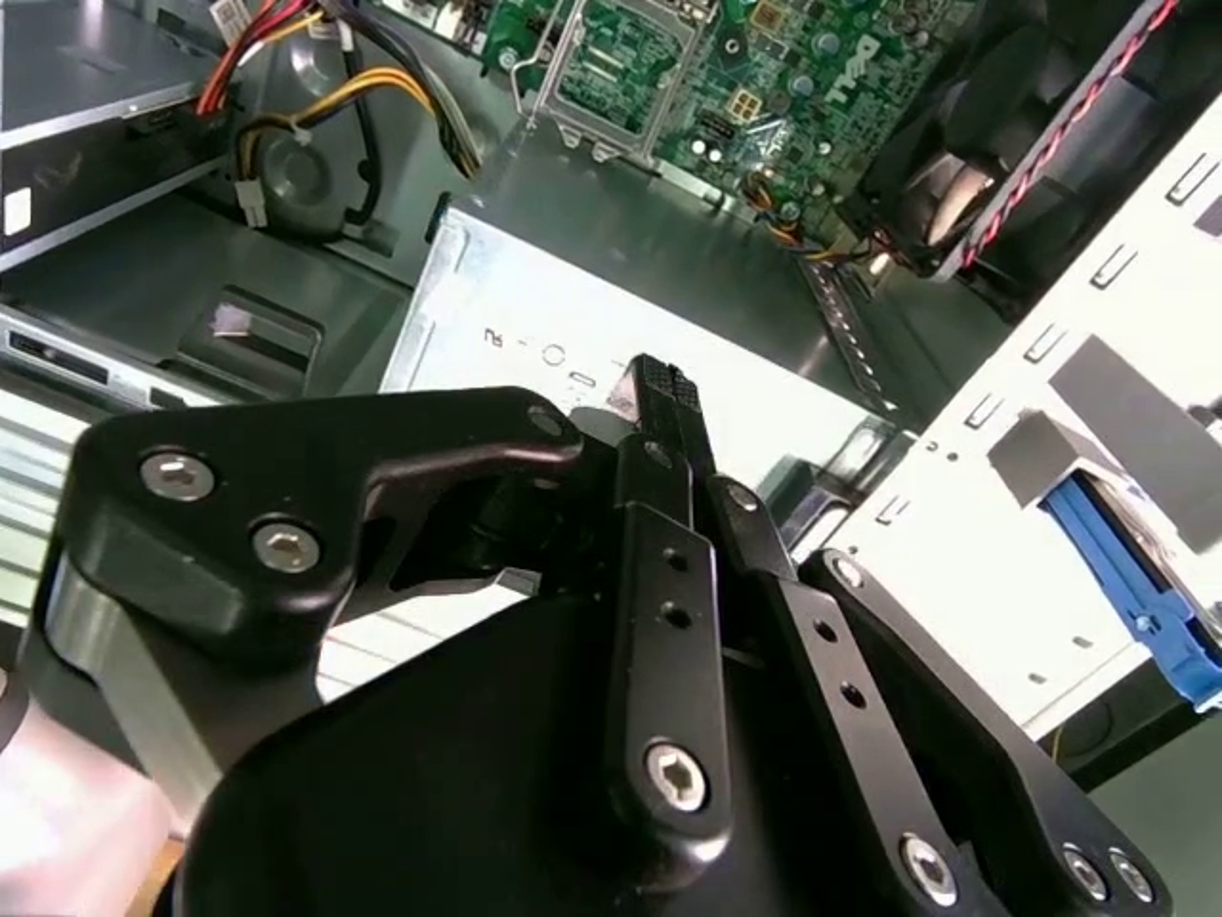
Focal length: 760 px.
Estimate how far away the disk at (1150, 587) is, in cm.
29.5
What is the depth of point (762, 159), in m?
0.310
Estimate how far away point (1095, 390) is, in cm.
34.0
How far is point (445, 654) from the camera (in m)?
0.075
